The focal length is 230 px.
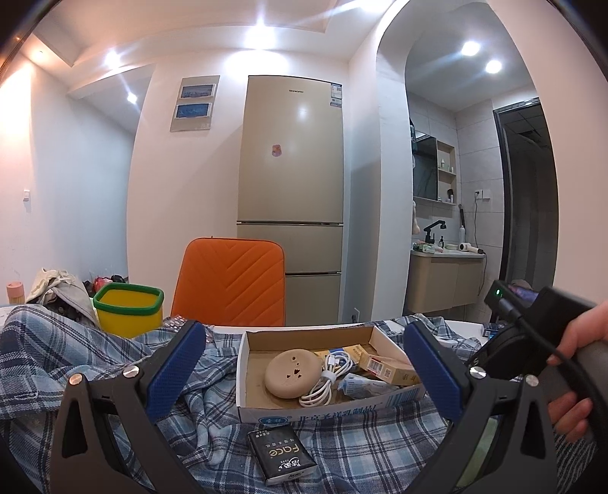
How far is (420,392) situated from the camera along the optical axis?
237 mm

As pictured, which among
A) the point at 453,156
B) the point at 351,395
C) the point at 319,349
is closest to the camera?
the point at 351,395

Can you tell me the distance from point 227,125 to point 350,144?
0.94m

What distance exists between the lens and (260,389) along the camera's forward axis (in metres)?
0.28

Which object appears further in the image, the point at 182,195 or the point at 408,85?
the point at 408,85

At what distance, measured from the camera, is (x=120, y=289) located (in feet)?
1.20

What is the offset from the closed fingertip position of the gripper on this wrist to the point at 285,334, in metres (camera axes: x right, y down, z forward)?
(-0.031, 0.105, 0.258)

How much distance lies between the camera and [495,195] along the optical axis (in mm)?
1467

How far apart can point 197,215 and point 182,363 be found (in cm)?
159.7

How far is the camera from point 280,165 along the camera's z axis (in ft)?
3.49

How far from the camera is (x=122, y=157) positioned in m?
2.42

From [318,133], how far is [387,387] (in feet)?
3.76

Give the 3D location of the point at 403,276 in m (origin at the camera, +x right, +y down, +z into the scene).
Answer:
(0.623, 0.138, 1.354)

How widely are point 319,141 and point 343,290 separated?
113.0 cm

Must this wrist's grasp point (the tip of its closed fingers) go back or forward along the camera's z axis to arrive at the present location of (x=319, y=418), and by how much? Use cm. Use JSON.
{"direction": "forward", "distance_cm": 8.4}

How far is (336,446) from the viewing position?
0.612 feet

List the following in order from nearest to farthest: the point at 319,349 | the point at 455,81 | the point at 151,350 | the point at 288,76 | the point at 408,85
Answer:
the point at 151,350, the point at 319,349, the point at 288,76, the point at 455,81, the point at 408,85

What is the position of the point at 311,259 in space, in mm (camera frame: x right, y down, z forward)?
(43, 27, 1149)

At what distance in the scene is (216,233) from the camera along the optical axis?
153.4 centimetres

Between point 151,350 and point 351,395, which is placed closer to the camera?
point 351,395

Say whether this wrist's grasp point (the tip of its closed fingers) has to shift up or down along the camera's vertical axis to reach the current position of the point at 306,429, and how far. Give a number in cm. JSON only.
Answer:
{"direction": "down", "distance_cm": 15.9}

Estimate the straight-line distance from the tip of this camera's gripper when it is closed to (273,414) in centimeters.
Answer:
15.7

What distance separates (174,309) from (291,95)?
1.13 meters

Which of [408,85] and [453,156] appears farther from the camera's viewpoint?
[453,156]

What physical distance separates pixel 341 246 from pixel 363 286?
17.25 inches

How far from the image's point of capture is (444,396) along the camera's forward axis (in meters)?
0.06

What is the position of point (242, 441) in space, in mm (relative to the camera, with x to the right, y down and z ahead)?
(-63, 197, 180)
